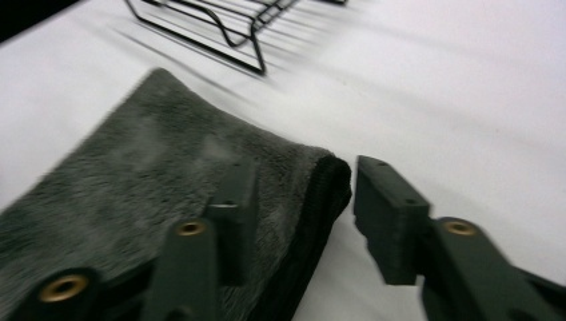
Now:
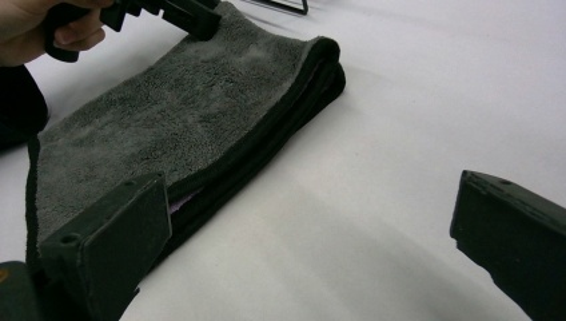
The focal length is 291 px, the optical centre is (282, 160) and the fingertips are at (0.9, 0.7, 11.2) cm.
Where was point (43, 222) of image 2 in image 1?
out of view
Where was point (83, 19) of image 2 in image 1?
out of view
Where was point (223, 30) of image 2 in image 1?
[162, 114]
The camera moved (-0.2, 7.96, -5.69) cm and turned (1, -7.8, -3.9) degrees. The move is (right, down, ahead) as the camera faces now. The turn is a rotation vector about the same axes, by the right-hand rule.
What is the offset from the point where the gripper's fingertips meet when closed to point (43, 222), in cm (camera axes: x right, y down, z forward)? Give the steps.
Match in image 1: out of view, so can't triangulate
Depth by eye ~ 17.5 cm
Right of the camera = (x - centre x) * depth / focal length = (43 - 282) * 17.5 / 291 = -14.4 cm
Down from the camera = (y - centre y) * depth / focal length = (222 - 160) * 17.5 / 291 = 3.7 cm
Offset = (right, down, depth) - fingertips = (-14.4, 3.7, 17.5) - (0.9, 0.7, 11.2) = (-15.3, 3.0, 6.3) cm
Would the fingertips close on that exact spot? no
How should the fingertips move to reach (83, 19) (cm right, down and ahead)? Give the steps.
Match in image 1: out of view, so can't triangulate
Depth by eye ~ 23.2 cm
Right of the camera = (x - centre x) * depth / focal length = (83 - 282) * 23.2 / 291 = -15.9 cm
Down from the camera = (y - centre y) * depth / focal length = (19 - 160) * 23.2 / 291 = -11.2 cm
Offset = (right, down, depth) - fingertips = (-15.9, -11.2, 23.2) - (0.9, 0.7, 11.2) = (-16.8, -11.9, 12.0) cm
Would the fingertips close on that exact spot? no
